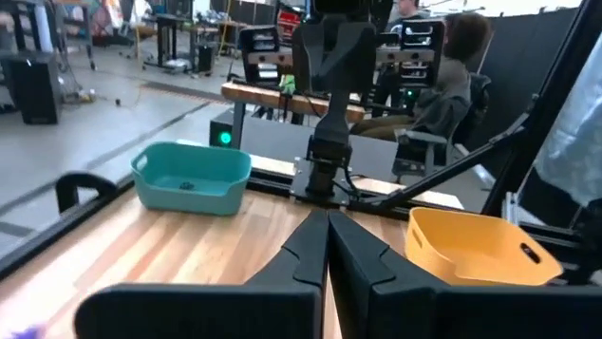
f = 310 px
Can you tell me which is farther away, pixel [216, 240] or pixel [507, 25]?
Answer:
Pixel [507, 25].
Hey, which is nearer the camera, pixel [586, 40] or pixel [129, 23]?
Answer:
Pixel [586, 40].
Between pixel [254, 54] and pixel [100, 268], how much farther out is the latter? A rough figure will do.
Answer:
11 cm.
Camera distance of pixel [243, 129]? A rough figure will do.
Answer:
168 cm.
